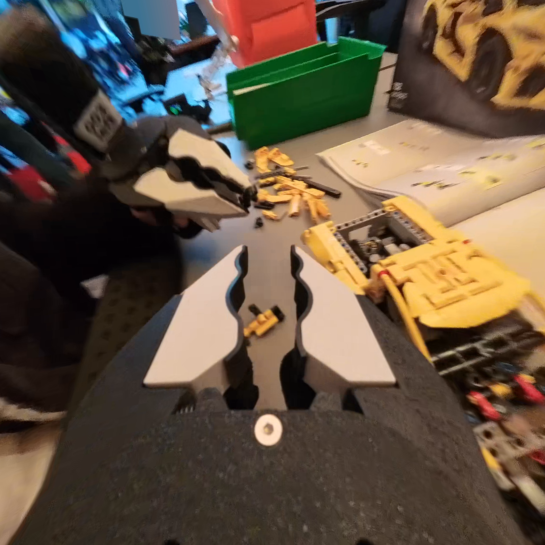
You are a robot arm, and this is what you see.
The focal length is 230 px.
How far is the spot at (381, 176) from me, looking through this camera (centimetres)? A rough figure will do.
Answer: 33
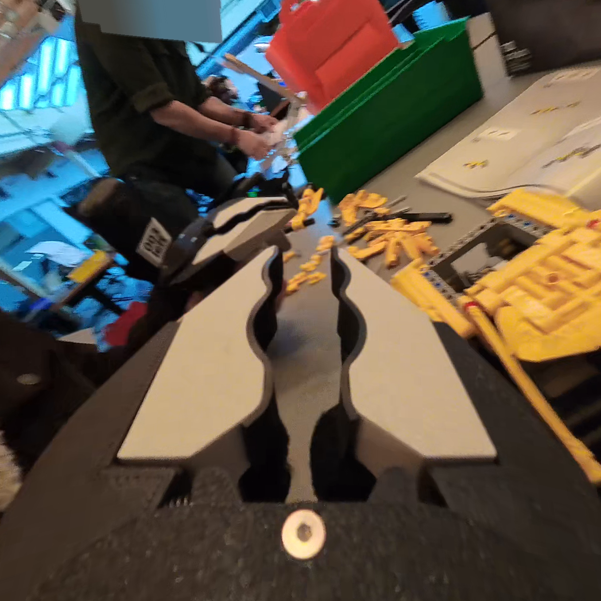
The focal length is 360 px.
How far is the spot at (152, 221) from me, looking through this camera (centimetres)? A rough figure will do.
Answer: 34
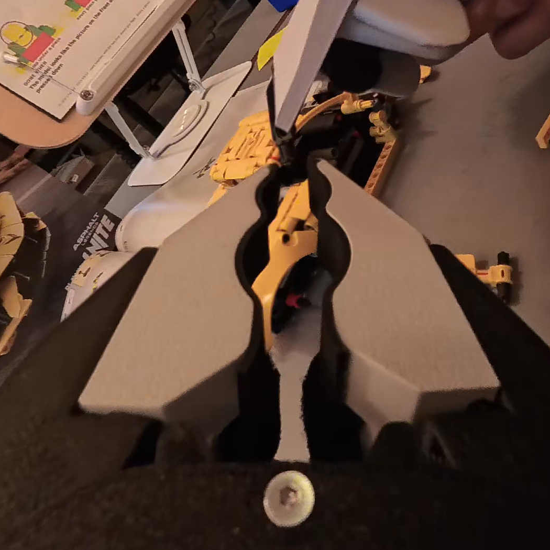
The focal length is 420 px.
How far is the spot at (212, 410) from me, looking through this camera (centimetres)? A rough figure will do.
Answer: 7
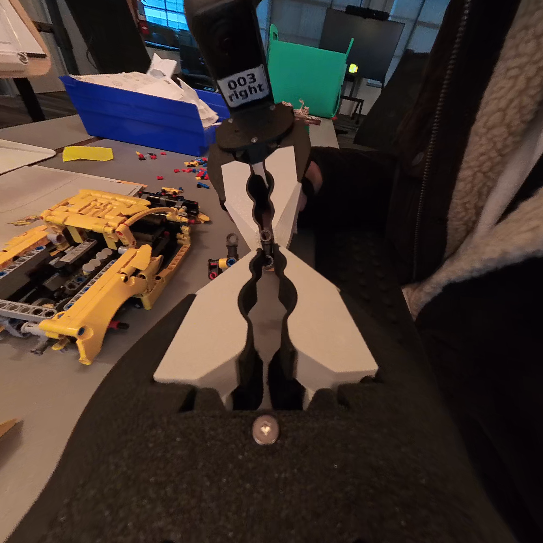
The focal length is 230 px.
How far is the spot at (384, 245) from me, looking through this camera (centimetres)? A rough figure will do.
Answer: 32
